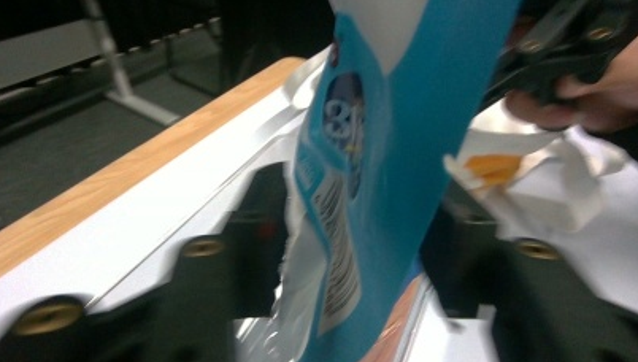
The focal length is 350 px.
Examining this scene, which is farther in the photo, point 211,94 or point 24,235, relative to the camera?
point 211,94

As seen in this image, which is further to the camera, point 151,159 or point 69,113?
point 69,113

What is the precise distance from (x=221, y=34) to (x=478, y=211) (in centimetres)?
155.3

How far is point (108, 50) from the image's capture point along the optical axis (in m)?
1.502

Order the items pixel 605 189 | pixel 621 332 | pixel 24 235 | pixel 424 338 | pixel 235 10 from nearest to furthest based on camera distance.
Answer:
pixel 621 332 < pixel 424 338 < pixel 24 235 < pixel 605 189 < pixel 235 10

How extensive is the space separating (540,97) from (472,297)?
180mm

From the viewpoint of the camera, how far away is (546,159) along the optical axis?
402 mm

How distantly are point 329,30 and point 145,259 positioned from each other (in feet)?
4.533

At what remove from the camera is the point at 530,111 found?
0.217 m

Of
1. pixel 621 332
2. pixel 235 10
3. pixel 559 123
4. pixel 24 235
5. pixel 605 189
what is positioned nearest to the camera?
pixel 621 332

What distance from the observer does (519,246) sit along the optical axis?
0.072 metres

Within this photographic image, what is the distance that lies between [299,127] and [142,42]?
2.150m

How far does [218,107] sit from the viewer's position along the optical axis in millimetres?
515

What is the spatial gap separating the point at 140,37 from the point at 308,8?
50.17 inches

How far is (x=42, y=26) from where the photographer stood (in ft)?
4.757

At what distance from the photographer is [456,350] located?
0.793 ft

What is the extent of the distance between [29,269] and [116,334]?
0.991 feet

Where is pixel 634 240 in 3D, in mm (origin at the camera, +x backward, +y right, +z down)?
(-319, 292, 55)

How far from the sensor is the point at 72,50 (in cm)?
141.7

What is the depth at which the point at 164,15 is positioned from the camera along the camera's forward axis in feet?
7.113

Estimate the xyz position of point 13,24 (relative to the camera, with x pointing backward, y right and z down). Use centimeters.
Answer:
(-142.9, -127.8, -65.4)

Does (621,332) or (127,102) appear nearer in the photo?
(621,332)

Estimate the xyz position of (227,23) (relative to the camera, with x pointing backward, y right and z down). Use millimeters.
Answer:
(-1420, -378, -654)
